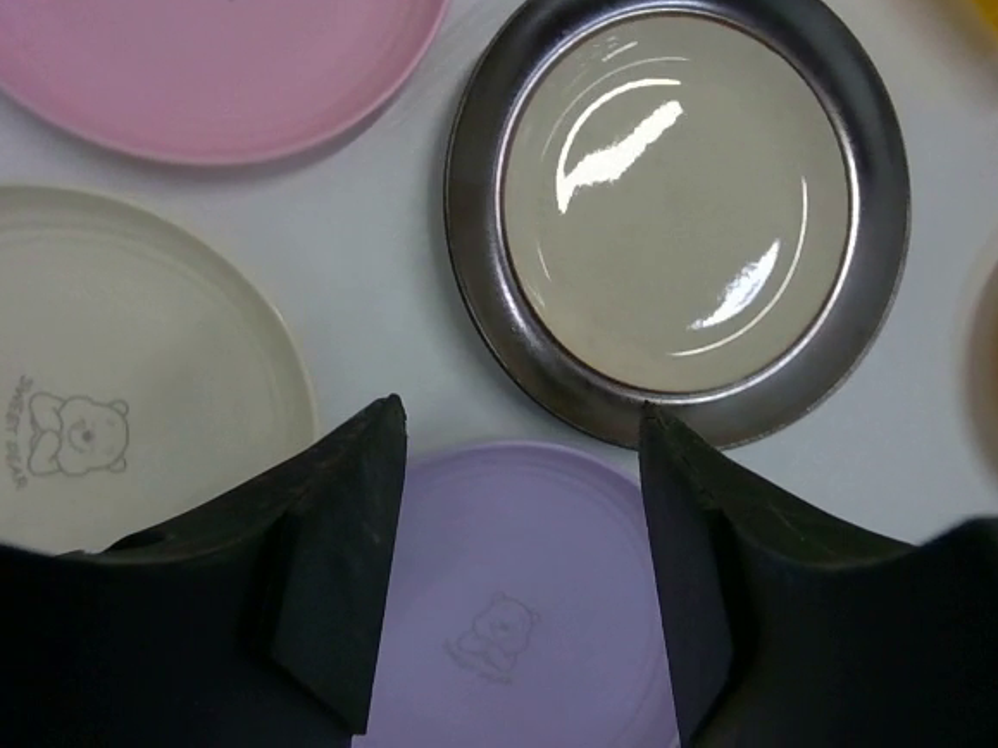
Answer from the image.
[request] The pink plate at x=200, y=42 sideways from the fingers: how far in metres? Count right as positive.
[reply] -0.136
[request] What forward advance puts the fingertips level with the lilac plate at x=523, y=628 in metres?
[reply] 0.018
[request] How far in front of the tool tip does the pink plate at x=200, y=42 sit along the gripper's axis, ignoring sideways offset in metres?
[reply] 0.183
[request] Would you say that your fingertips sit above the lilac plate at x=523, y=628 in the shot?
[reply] yes
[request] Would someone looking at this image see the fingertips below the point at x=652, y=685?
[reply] no
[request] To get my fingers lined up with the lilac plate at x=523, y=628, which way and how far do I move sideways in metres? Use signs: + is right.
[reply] -0.010
